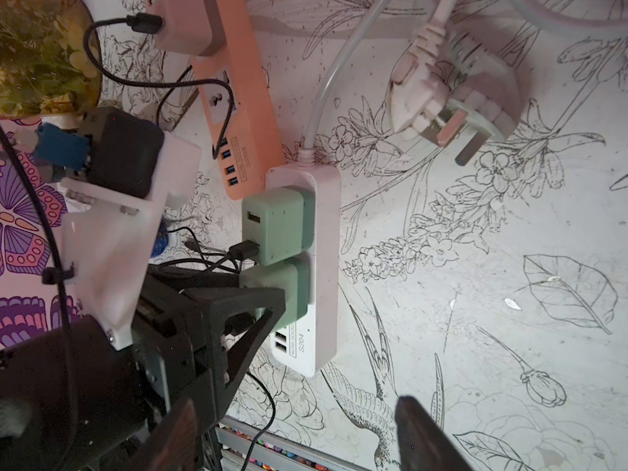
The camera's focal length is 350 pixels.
distance, fingertips to the white power strip located at (311, 333) = 7.1 in
